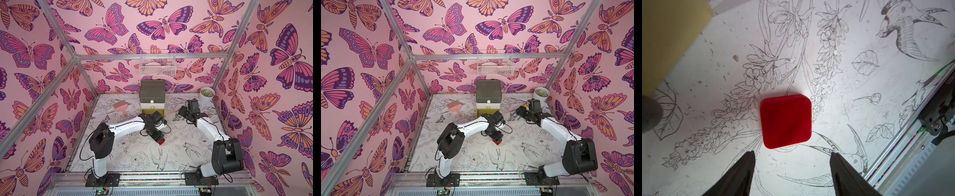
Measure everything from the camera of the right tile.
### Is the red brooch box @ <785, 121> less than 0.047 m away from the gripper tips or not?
yes

